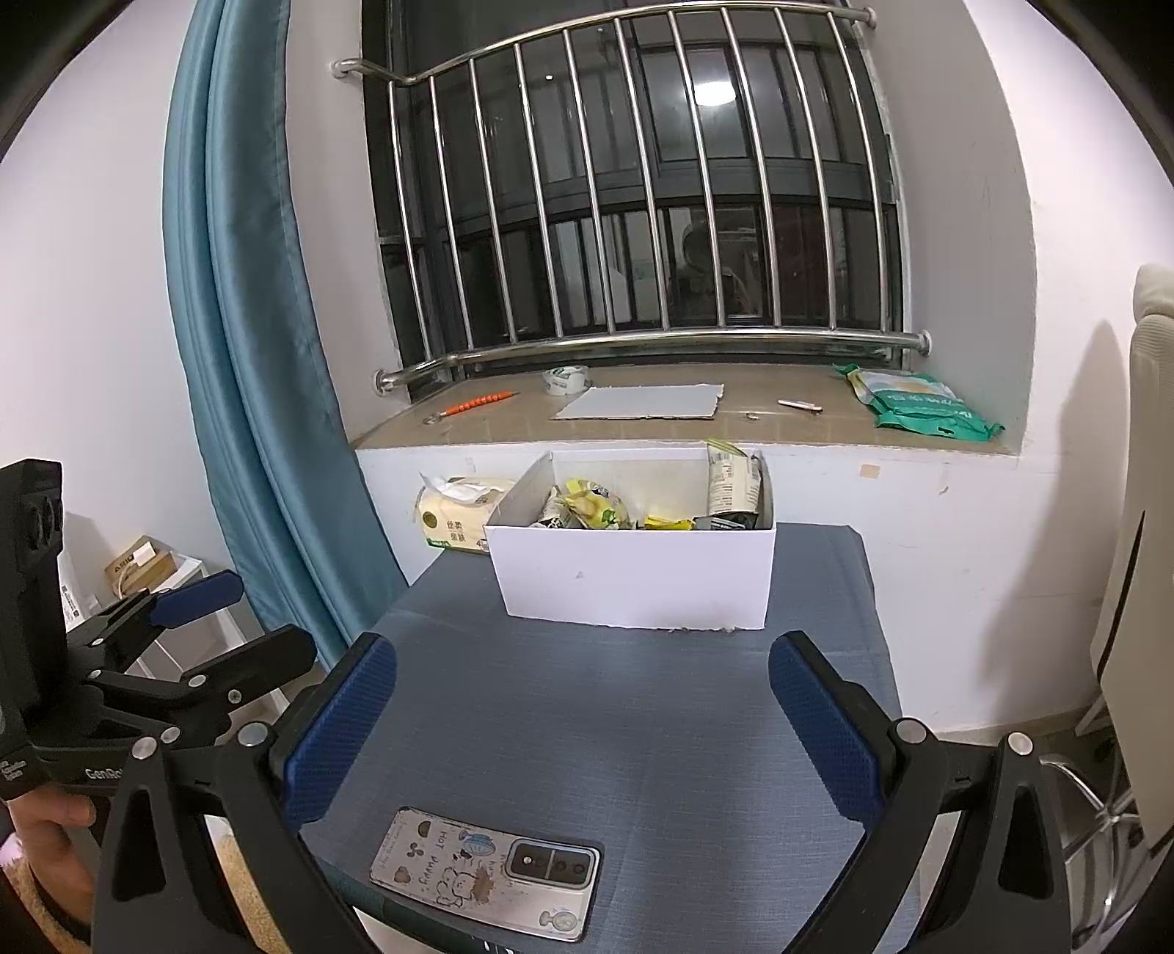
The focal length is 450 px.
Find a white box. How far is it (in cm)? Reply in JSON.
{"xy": [601, 577], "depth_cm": 43.4}
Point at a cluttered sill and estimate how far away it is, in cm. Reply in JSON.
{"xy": [752, 415], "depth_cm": 65.2}
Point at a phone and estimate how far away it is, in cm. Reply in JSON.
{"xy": [532, 886], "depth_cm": 22.0}
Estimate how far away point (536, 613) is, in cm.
48.3
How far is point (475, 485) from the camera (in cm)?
63.8
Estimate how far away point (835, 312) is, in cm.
78.3
